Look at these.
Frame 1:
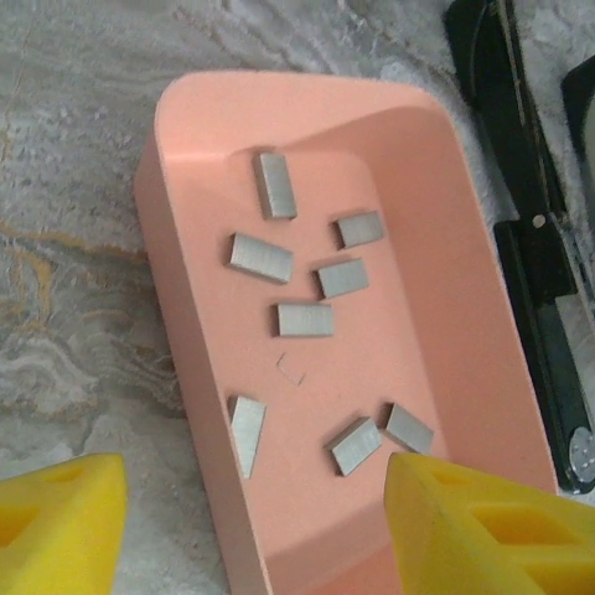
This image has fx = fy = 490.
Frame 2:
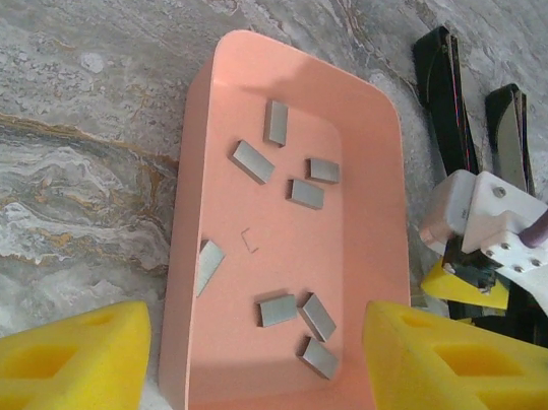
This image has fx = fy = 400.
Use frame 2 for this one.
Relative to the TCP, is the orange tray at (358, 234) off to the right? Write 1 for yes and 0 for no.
1

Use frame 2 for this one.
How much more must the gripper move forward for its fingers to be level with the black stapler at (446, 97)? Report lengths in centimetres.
25.8 cm

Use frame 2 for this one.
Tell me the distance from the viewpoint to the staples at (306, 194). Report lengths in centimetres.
24.1 cm

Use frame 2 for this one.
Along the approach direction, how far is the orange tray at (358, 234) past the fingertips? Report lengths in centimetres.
14.0 cm

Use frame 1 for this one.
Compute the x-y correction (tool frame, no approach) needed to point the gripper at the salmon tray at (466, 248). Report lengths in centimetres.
right: 8.6 cm / up: 0.5 cm

